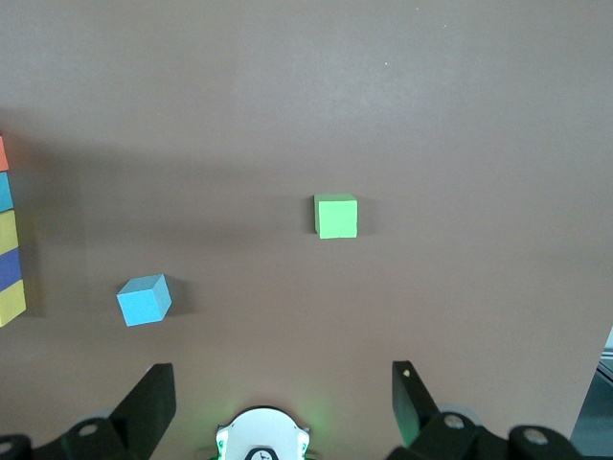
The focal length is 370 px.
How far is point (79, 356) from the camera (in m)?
0.682
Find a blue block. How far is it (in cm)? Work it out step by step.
Position in the image: (144, 297)
Endpoints: (140, 278), (148, 322)
Span in the image = √((148 - 140)² + (322 - 278)²) = 45 px
Physical span ≈ 7.7 cm
Distance = focal length · physical span / span in the image = 370 · 7.7 / 45 = 63.3 cm
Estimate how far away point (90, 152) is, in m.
0.579
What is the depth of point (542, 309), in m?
0.707
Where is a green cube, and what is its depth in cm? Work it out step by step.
Position in the image: (335, 210)
Endpoints: (315, 216), (356, 216)
Span in the image = 356 - 315 = 41 px
Physical span ≈ 6.3 cm
Distance = focal length · physical span / span in the image = 370 · 6.3 / 41 = 56.9 cm
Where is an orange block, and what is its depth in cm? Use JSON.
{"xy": [3, 155], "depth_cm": 56.8}
